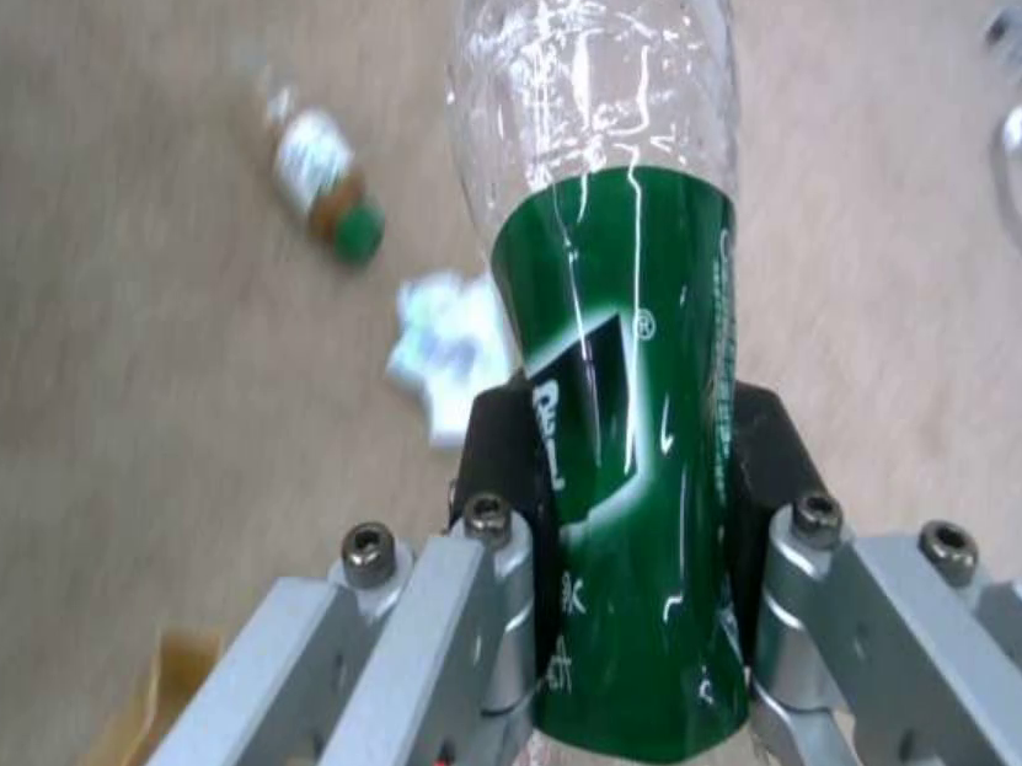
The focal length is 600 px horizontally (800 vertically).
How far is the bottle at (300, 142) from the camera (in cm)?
49.1
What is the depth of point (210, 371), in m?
0.415
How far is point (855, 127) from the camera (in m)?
0.942
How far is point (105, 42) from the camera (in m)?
0.478
